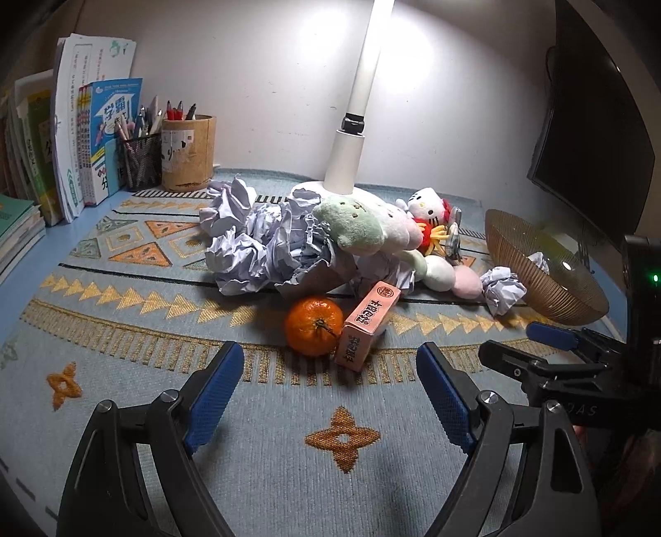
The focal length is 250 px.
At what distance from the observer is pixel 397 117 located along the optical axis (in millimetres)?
389

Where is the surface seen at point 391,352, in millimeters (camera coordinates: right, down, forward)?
(50, 60, 189)

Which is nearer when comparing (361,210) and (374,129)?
(361,210)

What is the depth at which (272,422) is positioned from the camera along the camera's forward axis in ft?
0.43

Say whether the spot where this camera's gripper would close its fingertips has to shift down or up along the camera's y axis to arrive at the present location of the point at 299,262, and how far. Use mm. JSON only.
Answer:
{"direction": "up", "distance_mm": 44}

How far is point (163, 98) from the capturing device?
0.31 metres

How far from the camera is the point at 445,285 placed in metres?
0.25

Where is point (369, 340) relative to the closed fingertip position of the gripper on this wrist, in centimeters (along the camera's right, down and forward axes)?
(2.6, 0.5, 1.9)

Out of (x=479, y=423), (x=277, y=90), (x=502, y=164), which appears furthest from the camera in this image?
(x=502, y=164)

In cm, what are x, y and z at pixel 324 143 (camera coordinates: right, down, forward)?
(-0.7, -23.9, 41.4)

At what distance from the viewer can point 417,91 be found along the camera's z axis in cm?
35.6

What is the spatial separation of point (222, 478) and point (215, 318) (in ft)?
0.39

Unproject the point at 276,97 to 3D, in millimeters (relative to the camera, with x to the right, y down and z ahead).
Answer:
(-89, -308, 354)

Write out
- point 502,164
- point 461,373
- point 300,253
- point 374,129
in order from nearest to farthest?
point 461,373, point 300,253, point 374,129, point 502,164

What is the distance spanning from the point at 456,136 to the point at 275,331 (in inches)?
19.55

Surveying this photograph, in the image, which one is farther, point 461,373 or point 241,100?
point 241,100

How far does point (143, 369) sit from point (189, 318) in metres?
0.06

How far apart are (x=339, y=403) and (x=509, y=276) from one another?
23.3 cm

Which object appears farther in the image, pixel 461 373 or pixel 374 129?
pixel 374 129

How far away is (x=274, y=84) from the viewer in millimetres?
338

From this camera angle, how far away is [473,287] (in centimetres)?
24.3

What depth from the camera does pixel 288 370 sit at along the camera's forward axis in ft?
0.53

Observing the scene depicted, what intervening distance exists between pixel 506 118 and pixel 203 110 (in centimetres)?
62.2

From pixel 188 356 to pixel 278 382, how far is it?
6.6 cm

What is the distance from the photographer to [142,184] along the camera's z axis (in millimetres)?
337

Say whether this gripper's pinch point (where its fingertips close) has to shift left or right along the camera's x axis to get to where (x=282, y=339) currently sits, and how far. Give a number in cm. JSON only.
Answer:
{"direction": "left", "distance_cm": 3.3}

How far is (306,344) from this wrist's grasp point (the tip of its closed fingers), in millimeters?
29
